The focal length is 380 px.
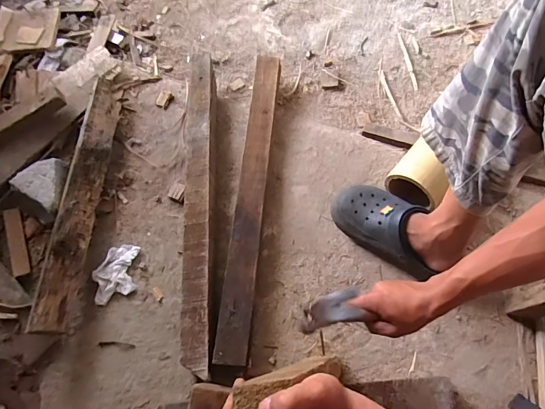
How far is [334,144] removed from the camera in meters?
0.87

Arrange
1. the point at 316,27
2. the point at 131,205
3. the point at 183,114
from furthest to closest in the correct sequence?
the point at 316,27 > the point at 183,114 > the point at 131,205

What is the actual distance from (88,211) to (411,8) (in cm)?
99.7

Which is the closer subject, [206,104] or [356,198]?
[356,198]

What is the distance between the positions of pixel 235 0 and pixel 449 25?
2.041 feet

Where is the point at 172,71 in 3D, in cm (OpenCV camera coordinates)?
(-27.1, -36.3, 104.9)

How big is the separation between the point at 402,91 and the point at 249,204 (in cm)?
49.9

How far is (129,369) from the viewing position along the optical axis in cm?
74.8

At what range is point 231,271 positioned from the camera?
2.381 ft

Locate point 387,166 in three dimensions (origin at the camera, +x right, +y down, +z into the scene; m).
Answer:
(0.256, -0.084, 0.824)

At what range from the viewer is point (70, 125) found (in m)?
0.95

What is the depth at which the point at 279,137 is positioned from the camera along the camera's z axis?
0.89 meters

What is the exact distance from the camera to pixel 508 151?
1.543 feet

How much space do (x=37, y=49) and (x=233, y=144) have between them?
638mm

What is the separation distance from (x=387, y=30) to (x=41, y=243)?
101.1 centimetres

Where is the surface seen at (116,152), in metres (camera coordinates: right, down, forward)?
(-0.381, -0.128, 0.952)

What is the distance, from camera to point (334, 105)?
0.94 meters

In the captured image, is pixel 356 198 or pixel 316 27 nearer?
pixel 356 198

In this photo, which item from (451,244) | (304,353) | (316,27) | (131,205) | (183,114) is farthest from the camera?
(316,27)

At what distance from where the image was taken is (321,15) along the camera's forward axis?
1094 millimetres

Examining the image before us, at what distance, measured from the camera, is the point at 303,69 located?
1.01 m

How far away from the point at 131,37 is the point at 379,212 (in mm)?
870

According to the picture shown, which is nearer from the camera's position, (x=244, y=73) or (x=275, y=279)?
(x=275, y=279)
